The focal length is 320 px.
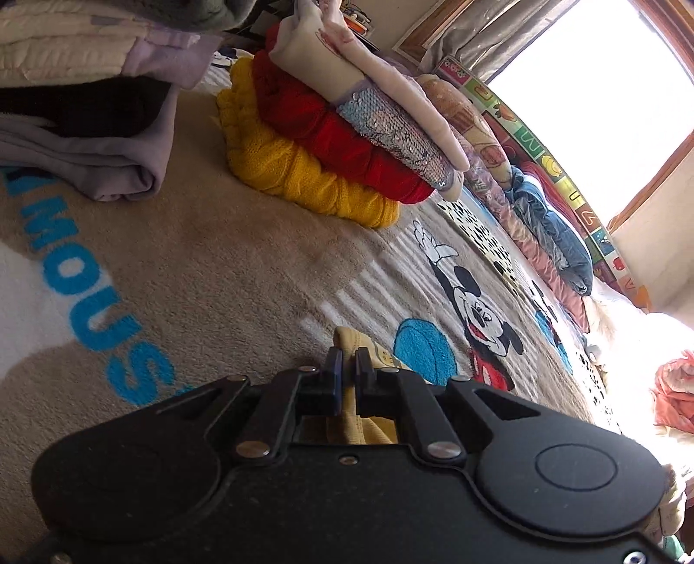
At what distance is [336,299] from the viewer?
226mm

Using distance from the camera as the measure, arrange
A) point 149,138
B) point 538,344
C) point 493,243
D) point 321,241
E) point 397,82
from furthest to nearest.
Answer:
point 493,243
point 538,344
point 321,241
point 397,82
point 149,138

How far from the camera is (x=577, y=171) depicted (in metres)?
1.32

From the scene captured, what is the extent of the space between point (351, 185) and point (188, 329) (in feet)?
0.67

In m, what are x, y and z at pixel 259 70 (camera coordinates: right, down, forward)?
(-0.081, -0.188, 0.239)

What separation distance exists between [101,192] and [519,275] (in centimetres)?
87.2

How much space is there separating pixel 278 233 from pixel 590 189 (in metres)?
1.79

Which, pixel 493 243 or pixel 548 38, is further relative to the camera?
pixel 548 38

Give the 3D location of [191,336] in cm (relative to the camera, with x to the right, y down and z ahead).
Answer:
(-7.4, 2.6, 13.8)

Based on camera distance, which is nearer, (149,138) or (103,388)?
(103,388)

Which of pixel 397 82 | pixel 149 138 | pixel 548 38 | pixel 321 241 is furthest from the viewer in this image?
pixel 548 38

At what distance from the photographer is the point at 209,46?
0.14m

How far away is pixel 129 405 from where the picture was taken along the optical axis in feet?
0.32

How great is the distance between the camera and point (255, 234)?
211 millimetres

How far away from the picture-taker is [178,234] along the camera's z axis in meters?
0.17

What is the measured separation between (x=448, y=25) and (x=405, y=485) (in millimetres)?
1807

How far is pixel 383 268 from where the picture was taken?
11.71 inches

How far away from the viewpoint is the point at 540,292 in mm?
866

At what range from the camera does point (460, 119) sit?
112.7cm

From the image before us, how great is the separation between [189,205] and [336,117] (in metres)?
0.12

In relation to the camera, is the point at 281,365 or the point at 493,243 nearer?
the point at 281,365

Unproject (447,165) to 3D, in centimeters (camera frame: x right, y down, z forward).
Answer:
(8.9, -10.3, 27.1)

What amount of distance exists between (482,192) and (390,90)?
1.02 metres
